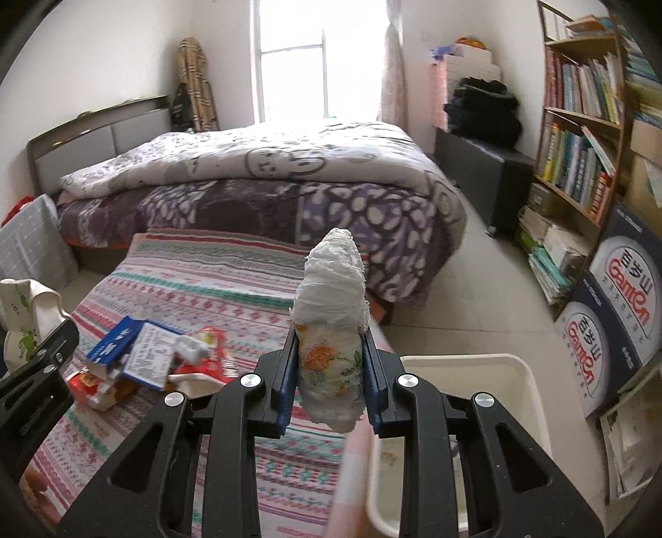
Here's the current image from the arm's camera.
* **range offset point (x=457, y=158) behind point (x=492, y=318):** 77 cm
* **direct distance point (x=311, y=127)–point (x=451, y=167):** 106 cm
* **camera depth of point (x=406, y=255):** 47 cm
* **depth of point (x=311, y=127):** 125 cm
